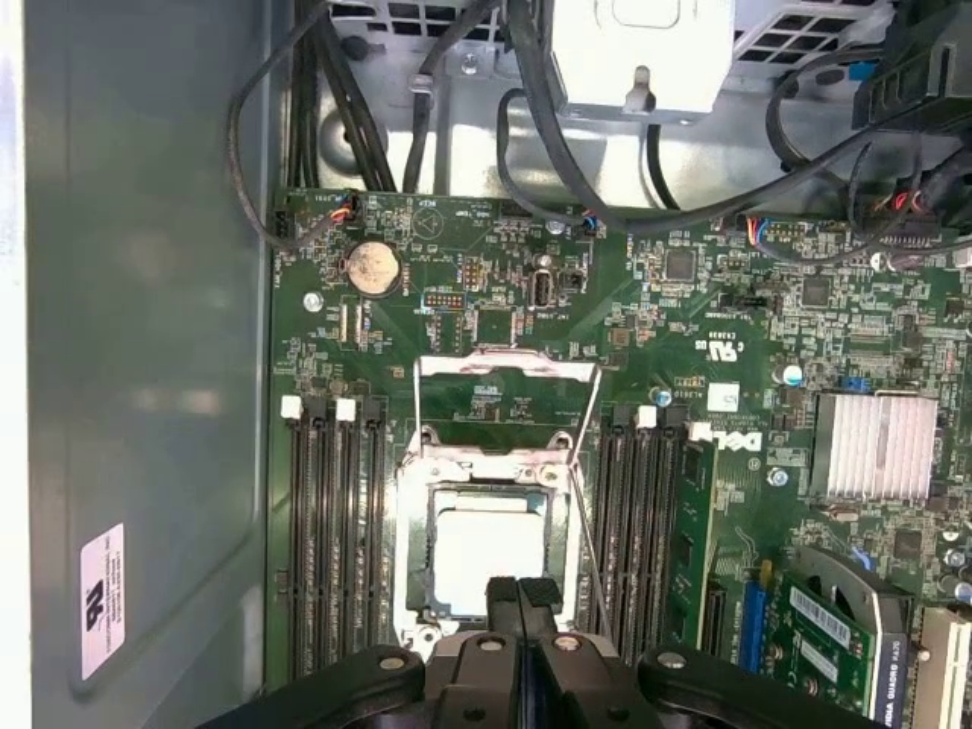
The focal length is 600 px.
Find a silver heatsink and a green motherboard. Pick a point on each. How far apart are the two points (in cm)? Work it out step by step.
Silver heatsink: at (875, 439), depth ≈ 24.6 cm
Green motherboard: at (714, 342), depth ≈ 25.0 cm
Gap across the image ≈ 7.7 cm
Depth gap = 25.0 - 24.6 = 0.4 cm
Straight-line distance = √(gap across the image² + depth gap²) = √(7.7² + 0.4²) = 7.7 cm
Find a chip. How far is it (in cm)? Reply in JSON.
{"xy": [679, 261], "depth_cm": 24.7}
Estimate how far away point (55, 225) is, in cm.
11.0
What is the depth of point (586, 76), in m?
0.158
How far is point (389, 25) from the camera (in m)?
0.232
